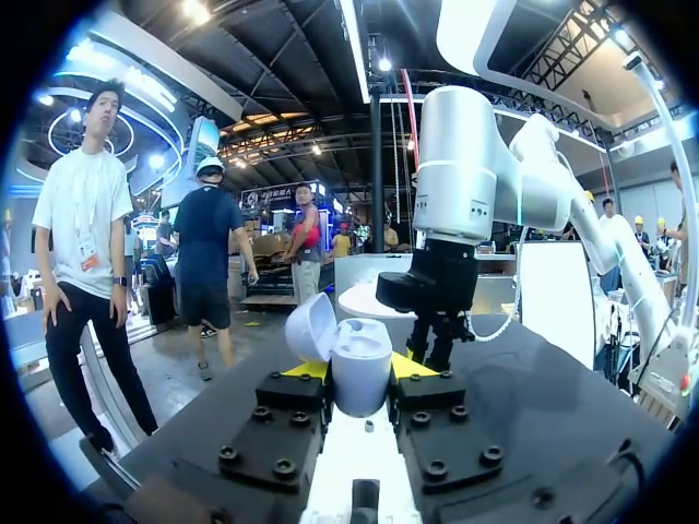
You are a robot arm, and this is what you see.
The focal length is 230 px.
Question: How much distance separates the camera from the point at [196, 378], in m?
Answer: Its depth is about 1.22 metres.

Question: Find the depth of the point at [238, 352]. Give it in m.
Answer: 1.69 metres or so.

Question: What's the camera depth reading for the point at [440, 281], in m?
Answer: It's roughly 0.23 metres from the lens.

Question: distance from camera to the point at [255, 333], in m?
Answer: The depth is 2.14 metres.

